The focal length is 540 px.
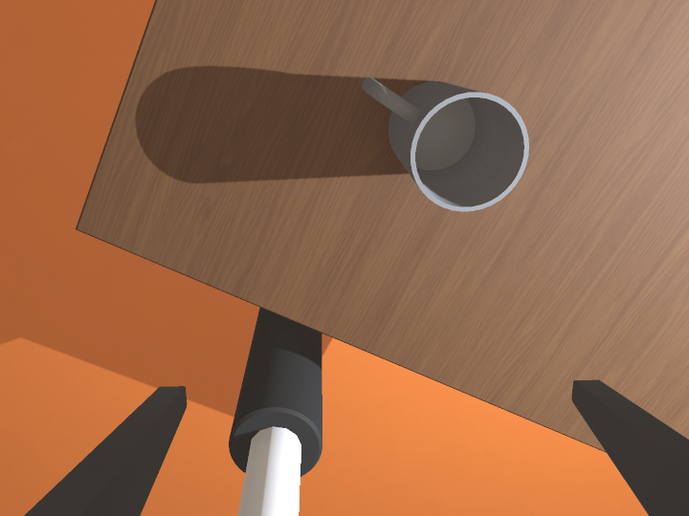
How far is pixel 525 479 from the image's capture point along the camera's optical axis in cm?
151.4

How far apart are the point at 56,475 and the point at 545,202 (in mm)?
1495

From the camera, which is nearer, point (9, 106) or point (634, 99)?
point (634, 99)

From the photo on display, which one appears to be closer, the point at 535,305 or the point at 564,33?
the point at 564,33

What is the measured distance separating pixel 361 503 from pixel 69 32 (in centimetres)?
135.4

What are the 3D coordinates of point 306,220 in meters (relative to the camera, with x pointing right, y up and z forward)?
(-0.032, 0.032, 0.458)

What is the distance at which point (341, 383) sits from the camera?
1375 millimetres

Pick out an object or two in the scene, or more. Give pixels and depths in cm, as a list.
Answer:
- mug (455, 141): 43.6 cm

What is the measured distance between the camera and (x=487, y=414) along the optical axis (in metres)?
1.429

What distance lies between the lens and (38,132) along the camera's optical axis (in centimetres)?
112.3

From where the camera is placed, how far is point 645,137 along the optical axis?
1.459 feet

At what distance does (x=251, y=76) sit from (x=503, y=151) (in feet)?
0.649

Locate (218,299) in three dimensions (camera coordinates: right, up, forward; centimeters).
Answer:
(-29.7, -9.8, 127.7)

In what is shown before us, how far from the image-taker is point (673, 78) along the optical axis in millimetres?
429

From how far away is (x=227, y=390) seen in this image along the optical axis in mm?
1368

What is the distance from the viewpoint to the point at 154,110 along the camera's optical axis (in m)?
0.421

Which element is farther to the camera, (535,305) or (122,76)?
(122,76)

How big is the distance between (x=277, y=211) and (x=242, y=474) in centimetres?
121.1
